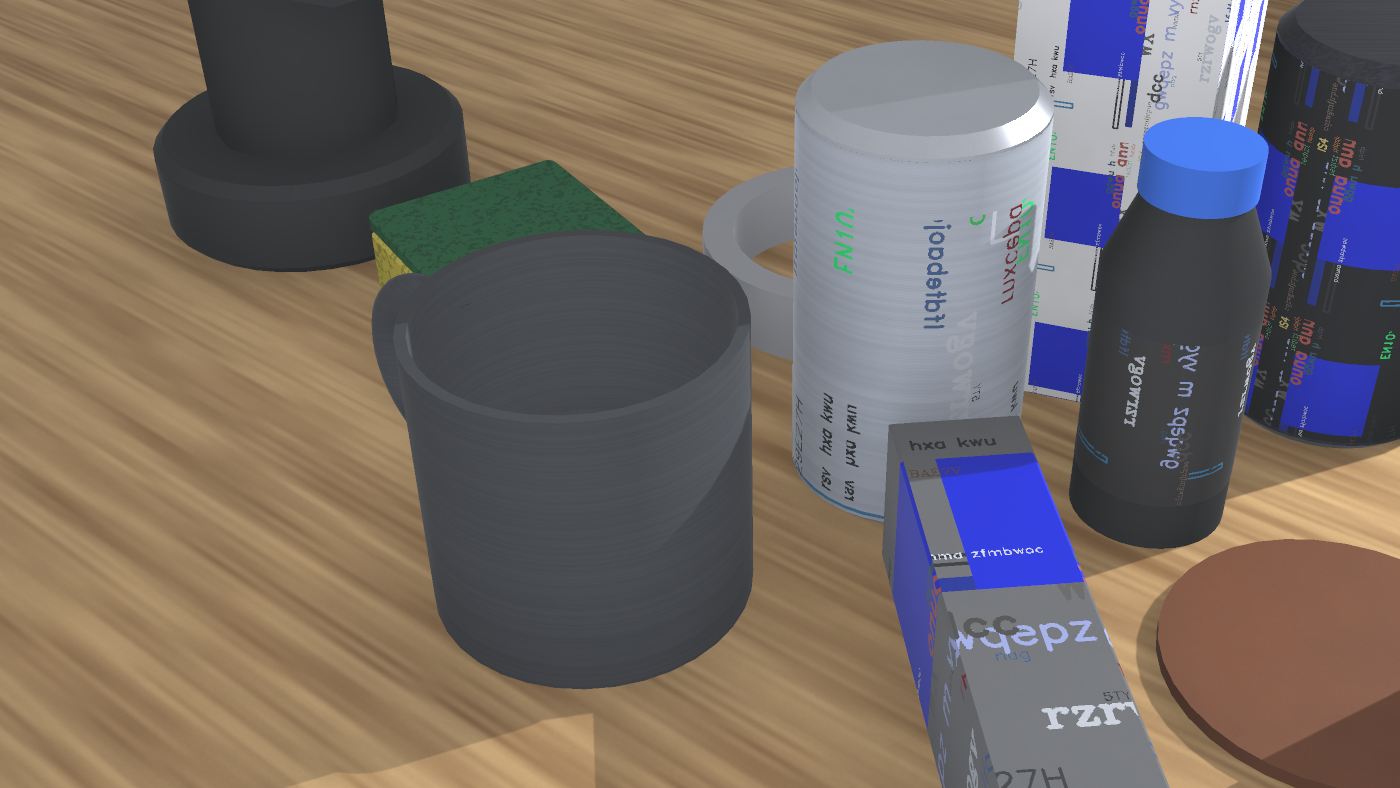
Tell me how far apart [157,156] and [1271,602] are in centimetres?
41.2

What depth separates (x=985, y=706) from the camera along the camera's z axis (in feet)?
1.118

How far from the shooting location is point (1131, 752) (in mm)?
329

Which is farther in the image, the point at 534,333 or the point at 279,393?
the point at 279,393

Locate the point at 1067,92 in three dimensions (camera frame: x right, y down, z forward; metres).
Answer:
(0.102, -0.084, 0.452)

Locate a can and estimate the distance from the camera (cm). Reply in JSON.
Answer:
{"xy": [910, 251], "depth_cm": 40.5}

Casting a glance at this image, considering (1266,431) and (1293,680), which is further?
(1266,431)

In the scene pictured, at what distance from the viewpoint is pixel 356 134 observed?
0.587 meters

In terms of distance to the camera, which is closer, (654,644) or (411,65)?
(654,644)

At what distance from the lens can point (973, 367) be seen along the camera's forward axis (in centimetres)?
42.8

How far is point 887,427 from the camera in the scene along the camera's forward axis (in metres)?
0.437

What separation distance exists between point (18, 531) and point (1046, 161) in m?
0.308

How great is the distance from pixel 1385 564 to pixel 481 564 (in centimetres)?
24.1

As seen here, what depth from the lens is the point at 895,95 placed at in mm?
410

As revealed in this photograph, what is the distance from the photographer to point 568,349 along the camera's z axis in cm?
45.3

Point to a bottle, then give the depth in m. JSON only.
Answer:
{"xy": [1173, 338], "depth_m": 0.411}

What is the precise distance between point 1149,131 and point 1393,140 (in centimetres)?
7.0

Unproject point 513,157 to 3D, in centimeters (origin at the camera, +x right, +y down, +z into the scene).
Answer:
(-7.5, -9.6, 65.5)

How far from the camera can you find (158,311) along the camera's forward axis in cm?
56.6
